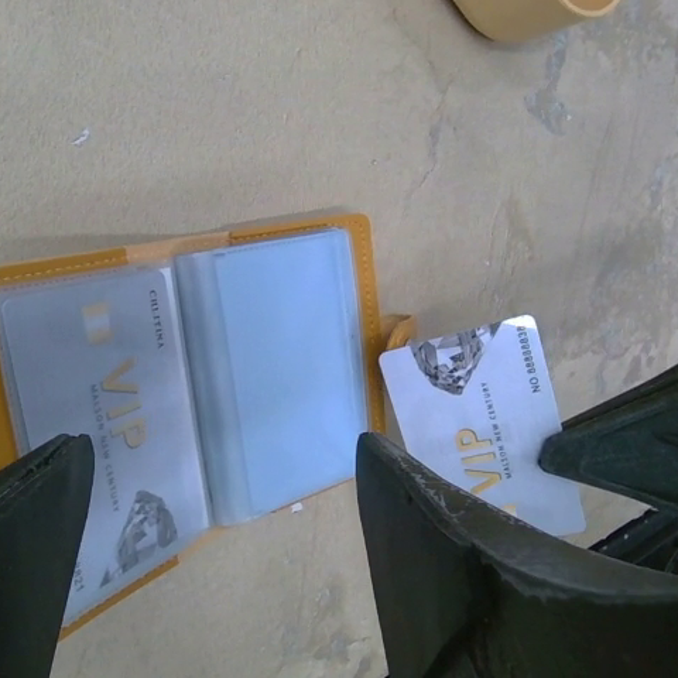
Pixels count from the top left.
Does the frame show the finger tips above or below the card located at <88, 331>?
In the frame, the finger tips are below the card located at <88, 331>.
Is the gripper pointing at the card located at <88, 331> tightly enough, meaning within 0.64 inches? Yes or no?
No
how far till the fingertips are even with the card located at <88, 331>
34 millimeters along the approach axis.
